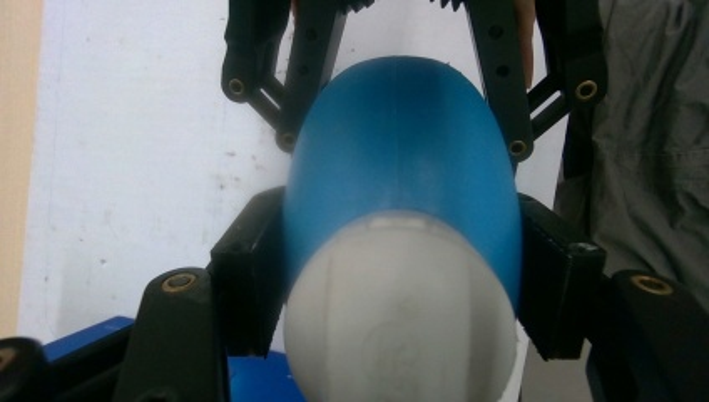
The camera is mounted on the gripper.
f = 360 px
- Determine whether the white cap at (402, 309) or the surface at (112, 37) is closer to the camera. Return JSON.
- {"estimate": "white cap at (402, 309)"}
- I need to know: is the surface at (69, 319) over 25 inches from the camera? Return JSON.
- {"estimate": false}
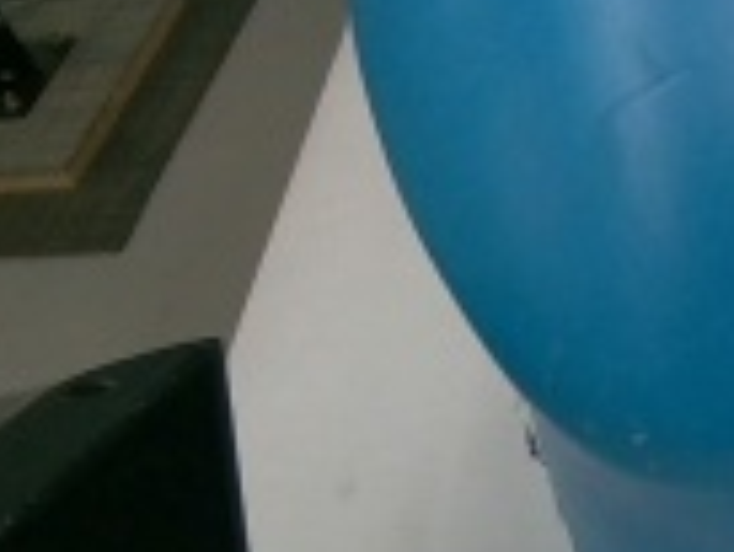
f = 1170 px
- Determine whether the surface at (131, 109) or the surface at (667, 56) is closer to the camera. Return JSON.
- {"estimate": "surface at (667, 56)"}
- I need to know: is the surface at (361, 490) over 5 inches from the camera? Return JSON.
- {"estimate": true}
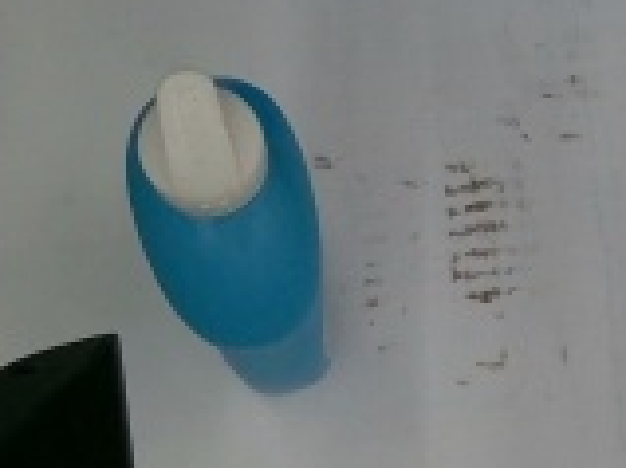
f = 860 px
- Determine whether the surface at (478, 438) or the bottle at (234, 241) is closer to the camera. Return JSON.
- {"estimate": "bottle at (234, 241)"}
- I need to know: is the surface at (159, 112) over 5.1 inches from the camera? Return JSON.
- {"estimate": true}
